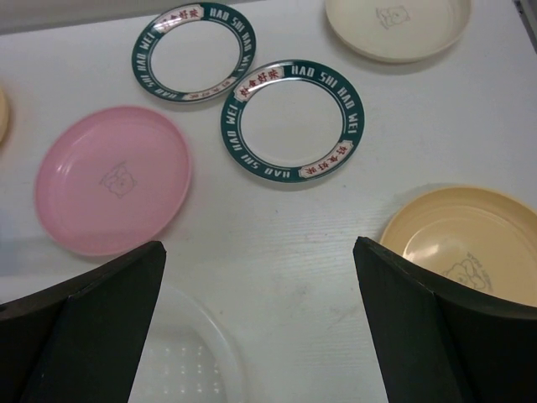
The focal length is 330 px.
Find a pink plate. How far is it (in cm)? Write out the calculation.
Pixel: (113, 180)
Opposite edges: (54, 239), (171, 122)
Size in pixels = √((171 - 54)² + (239 - 122)²) = 165 px
Actual size ≈ 19.6 cm
Distance = focal length · actual size / size in pixels = 330 · 19.6 / 165 = 39.2 cm
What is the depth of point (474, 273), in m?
0.351
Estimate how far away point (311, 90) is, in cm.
44.1
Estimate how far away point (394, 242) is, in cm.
36.2
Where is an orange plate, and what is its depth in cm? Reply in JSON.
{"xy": [470, 243], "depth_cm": 36.0}
